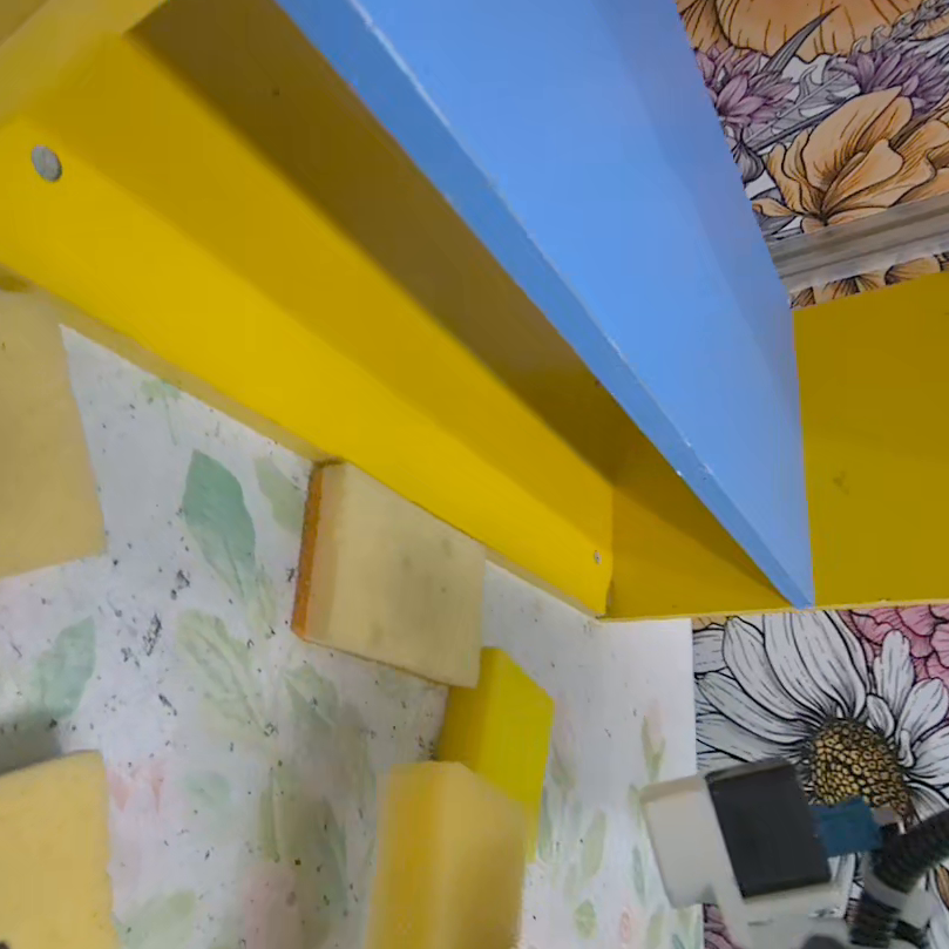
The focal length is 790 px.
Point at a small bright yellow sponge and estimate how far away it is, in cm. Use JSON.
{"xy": [499, 720], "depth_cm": 39.8}
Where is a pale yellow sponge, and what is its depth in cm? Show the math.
Pixel: (390, 569)
Edges: (381, 661), (406, 501)
Apparent size = √((406 - 381)² + (661 - 501)²) = 162 px
True size ≈ 6.9 cm
Depth = focal length × true size / apparent size = 790 × 6.9 / 162 = 33.6 cm
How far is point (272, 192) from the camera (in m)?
0.315
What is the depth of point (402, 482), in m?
0.375
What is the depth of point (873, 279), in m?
0.846
